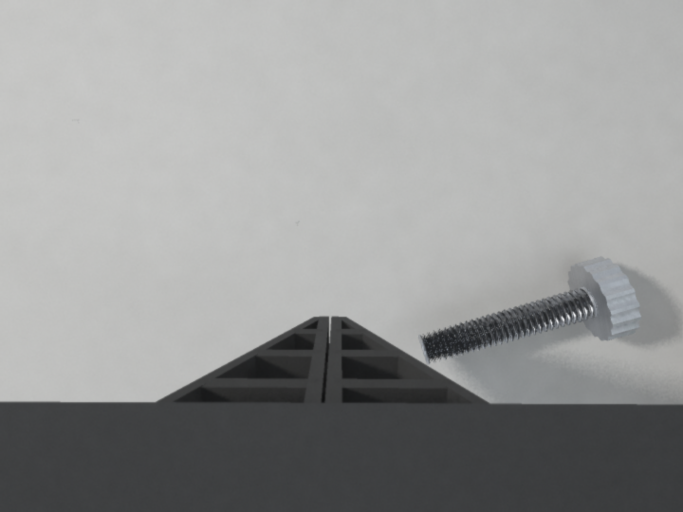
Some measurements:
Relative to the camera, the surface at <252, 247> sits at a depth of 169 mm.
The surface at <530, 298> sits 174 mm from the camera.
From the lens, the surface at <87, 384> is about 185 mm away.
